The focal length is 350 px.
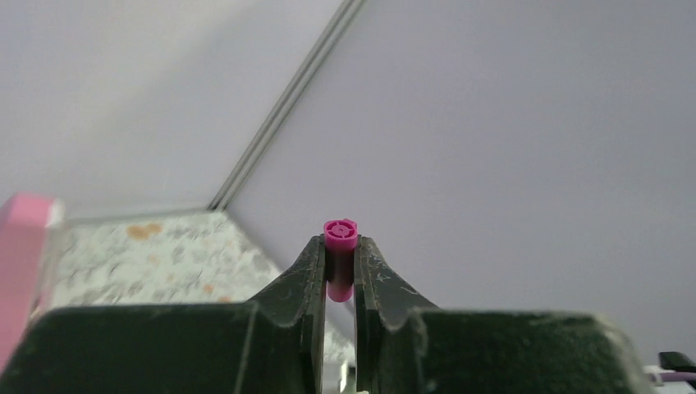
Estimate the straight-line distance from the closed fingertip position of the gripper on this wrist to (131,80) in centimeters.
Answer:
49.9

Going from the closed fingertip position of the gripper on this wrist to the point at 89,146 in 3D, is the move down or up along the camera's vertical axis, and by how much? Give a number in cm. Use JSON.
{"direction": "up", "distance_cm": 9.8}

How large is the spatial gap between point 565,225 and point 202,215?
0.752 metres

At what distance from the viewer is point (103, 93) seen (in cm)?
47.5

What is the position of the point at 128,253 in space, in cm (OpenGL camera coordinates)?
(-36.8, -8.7, -58.2)

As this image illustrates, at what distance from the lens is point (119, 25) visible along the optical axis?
0.433 m

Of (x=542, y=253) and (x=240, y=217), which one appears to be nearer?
(x=542, y=253)

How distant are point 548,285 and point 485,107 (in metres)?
0.357

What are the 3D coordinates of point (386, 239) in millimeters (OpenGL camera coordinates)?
(78, -83, -759)

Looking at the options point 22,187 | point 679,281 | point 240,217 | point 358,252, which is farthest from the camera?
point 240,217

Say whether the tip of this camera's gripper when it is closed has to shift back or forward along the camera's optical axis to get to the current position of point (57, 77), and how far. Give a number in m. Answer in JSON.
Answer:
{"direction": "forward", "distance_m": 0.270}

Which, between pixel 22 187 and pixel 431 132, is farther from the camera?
pixel 431 132

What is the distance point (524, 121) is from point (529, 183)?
0.378 feet

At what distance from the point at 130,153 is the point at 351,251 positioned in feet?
1.942

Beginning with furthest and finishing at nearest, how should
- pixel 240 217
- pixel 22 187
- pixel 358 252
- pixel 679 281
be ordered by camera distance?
1. pixel 240 217
2. pixel 679 281
3. pixel 22 187
4. pixel 358 252

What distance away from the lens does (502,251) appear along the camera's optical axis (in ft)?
2.238

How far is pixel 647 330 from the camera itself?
1.994 feet

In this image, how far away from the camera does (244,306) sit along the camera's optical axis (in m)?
0.034

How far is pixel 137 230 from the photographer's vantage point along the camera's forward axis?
2.096 ft

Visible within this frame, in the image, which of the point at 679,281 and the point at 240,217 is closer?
the point at 679,281

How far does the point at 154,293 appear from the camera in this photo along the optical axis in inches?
21.66

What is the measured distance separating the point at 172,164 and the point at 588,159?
0.766 meters

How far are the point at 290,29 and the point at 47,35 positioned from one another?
392mm

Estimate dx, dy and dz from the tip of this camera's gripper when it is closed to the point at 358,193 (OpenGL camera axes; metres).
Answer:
(0.021, 0.035, -0.625)

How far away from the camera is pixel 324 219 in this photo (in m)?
0.804

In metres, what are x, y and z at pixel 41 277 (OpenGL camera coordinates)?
(-0.273, -0.067, -0.309)

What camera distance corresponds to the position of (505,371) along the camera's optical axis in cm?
3.0
